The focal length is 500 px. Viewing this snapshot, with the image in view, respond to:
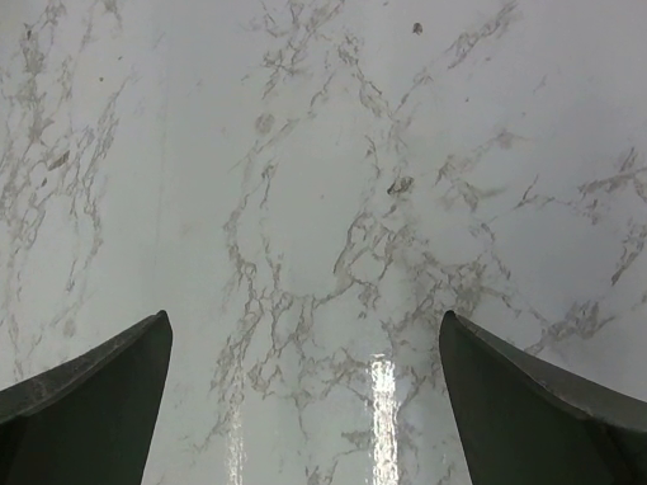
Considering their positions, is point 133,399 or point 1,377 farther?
point 1,377

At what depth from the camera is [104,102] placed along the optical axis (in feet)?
1.21

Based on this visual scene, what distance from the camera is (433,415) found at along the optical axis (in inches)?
8.19

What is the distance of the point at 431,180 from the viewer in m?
0.23

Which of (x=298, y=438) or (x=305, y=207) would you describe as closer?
(x=298, y=438)

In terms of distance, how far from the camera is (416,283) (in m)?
0.23

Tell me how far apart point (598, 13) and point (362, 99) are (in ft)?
0.36

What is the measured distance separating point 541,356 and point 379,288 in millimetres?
74

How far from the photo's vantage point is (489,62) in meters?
0.23

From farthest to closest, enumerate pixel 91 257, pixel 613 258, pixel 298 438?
pixel 91 257 → pixel 298 438 → pixel 613 258

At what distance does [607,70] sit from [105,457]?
226 mm

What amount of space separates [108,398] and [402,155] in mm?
179

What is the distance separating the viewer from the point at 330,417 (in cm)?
22.9

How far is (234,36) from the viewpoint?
0.32m

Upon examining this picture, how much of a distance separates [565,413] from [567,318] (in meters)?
0.13

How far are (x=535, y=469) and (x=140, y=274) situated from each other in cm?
27.1

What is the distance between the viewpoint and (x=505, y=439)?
0.333 feet

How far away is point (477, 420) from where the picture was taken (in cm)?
11.8

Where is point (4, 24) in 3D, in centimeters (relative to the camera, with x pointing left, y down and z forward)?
(30.9, -21.1, 47.4)

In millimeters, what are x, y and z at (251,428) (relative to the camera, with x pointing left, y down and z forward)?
(36, 94, 247)

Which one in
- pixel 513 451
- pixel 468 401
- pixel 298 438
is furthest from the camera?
pixel 298 438

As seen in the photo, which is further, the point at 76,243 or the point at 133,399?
the point at 76,243

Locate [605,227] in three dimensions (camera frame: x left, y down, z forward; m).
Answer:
(-0.110, -0.006, 0.194)
